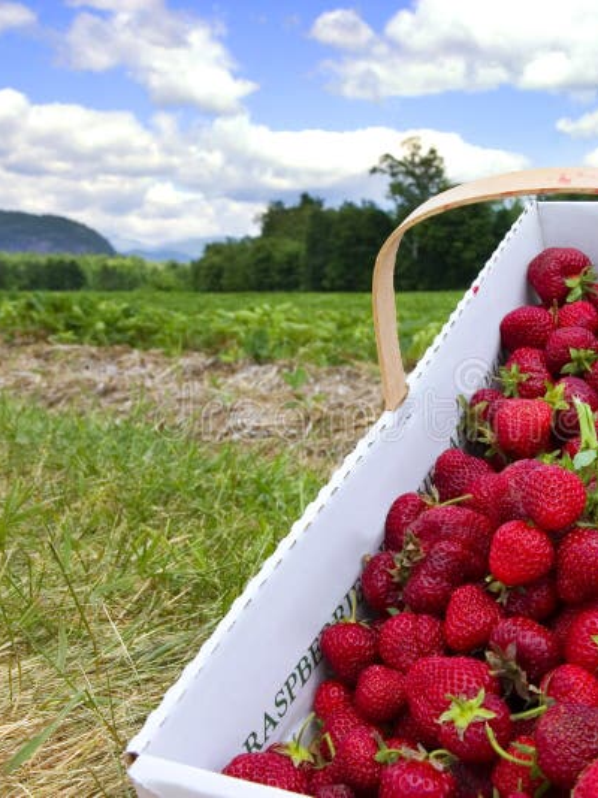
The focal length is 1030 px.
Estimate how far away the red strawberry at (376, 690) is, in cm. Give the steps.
Edges: (378, 664), (378, 723)
Physical span ≈ 2.8 cm
Apparent span = 723 - 664 = 59 px
Distance = focal length · physical span / apparent span = 1030 · 2.8 / 59 = 48.9 cm
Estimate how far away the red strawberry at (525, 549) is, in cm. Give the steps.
Edges: (521, 520), (521, 585)
Physical span ≈ 3.0 cm
Apparent span = 585 - 520 = 65 px
Distance = focal length · physical span / apparent span = 1030 · 3.0 / 65 = 47.5 cm
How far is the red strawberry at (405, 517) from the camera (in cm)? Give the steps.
Edges: (421, 494), (384, 547)
Physical span ≈ 3.6 cm
Apparent span = √((421 - 384)² + (547 - 494)²) = 65 px
Distance = focal length · physical span / apparent span = 1030 · 3.6 / 65 = 57.0 cm
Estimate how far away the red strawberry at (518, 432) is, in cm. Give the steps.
Edges: (491, 422), (552, 422)
Physical span ≈ 3.5 cm
Apparent span = 552 - 491 = 61 px
Distance = focal length · physical span / apparent span = 1030 · 3.5 / 61 = 59.1 cm
